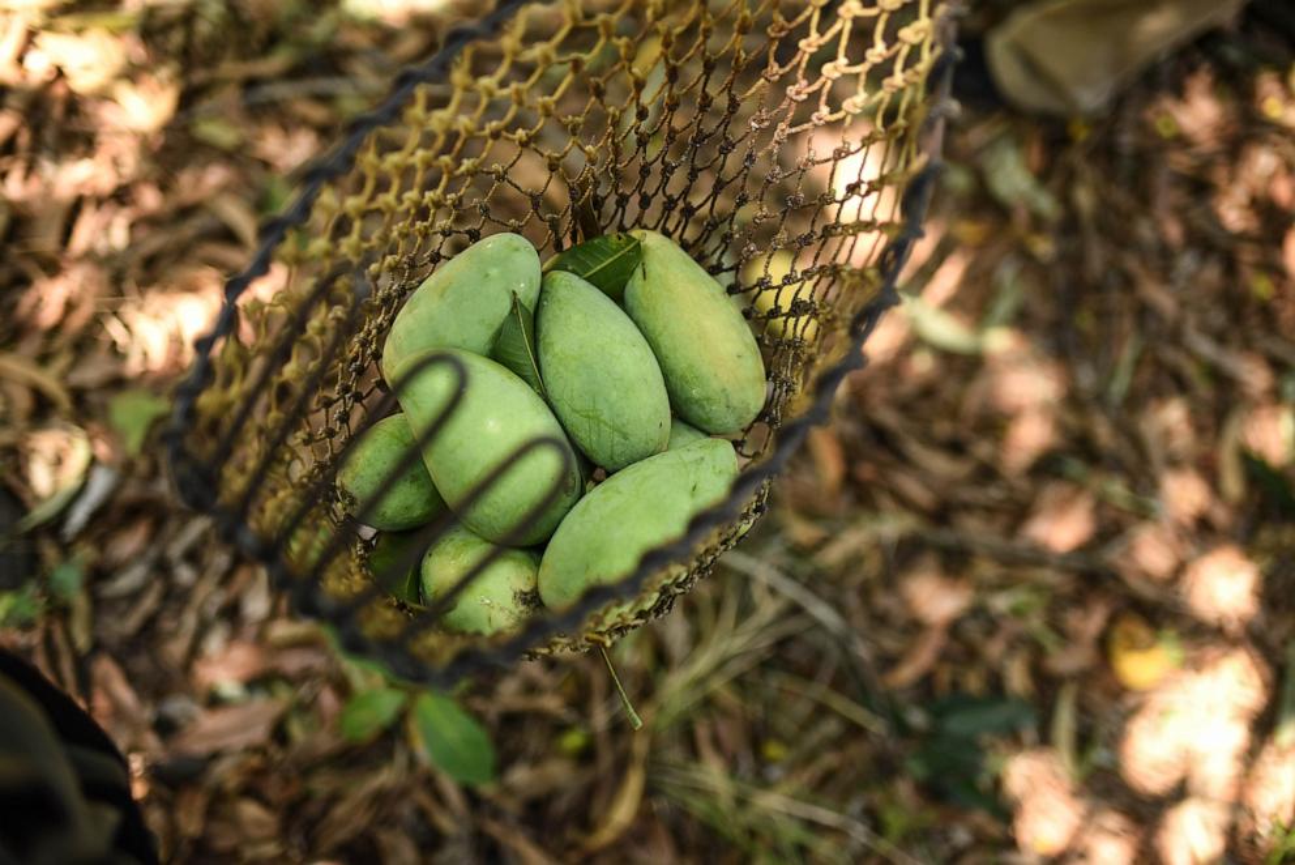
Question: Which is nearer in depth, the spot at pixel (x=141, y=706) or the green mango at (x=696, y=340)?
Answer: the green mango at (x=696, y=340)

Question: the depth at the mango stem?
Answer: 64.7 cm

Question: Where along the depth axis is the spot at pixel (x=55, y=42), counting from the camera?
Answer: 107.8 cm

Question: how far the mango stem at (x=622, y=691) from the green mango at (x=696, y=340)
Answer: 20.5 cm

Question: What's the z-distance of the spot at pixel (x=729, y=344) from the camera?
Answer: 73.7 cm

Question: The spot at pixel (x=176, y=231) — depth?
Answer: 108.5 cm

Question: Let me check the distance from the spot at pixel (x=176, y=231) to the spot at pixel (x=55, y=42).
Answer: 18.1 cm

